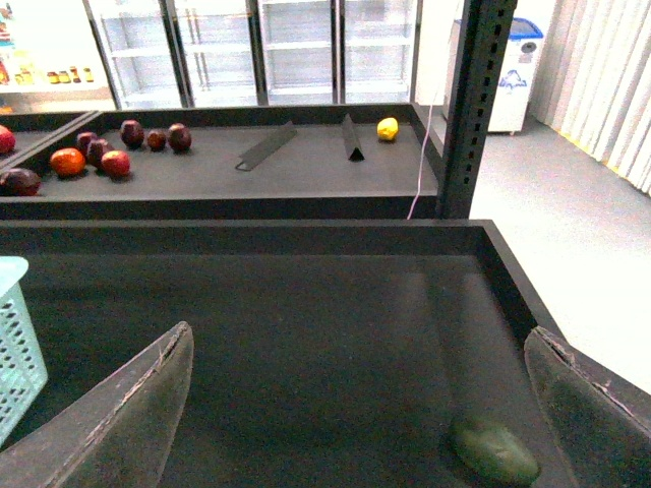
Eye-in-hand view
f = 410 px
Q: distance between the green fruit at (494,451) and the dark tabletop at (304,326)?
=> 325 mm
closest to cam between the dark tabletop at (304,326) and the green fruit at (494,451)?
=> The green fruit
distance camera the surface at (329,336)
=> 638 mm
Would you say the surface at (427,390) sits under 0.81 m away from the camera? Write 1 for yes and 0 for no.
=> 1
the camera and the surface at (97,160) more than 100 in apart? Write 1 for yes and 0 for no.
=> 0
